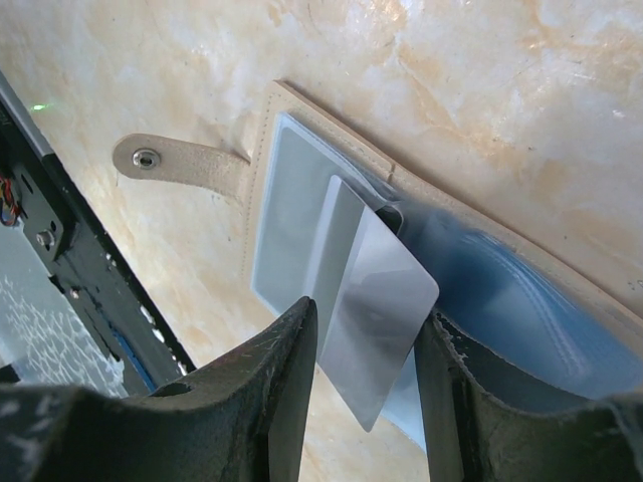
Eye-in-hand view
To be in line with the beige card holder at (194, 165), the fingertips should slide 7 cm left.
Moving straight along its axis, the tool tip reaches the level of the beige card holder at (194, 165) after 6 cm.
